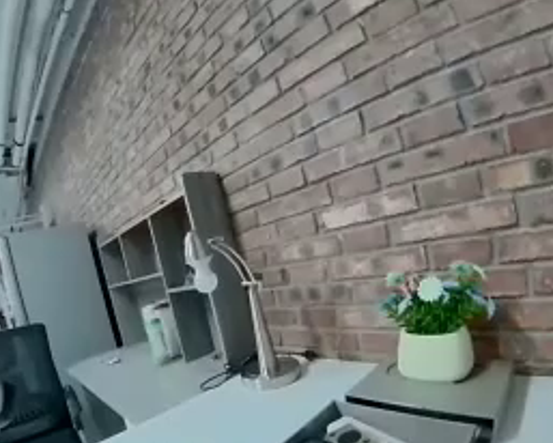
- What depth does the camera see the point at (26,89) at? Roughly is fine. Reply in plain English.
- The point at (26,89) lies at roughly 1784mm from the camera.
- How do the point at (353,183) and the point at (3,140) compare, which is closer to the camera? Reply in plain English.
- Between the point at (3,140) and the point at (353,183), the nearer to the camera turns out to be the point at (353,183).
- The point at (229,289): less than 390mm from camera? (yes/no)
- no
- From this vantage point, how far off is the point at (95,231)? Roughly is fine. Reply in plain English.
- Along the camera's viewing axis, the point at (95,231) is 1876mm out.
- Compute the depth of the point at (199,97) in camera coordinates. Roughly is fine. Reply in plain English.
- The point at (199,97) is at a depth of 1041mm.
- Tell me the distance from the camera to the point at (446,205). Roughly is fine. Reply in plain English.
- From the lens, the point at (446,205) is about 617mm away.
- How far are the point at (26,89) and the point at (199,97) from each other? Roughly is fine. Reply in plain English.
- The direct distance between the point at (26,89) and the point at (199,97) works out to 1649mm.
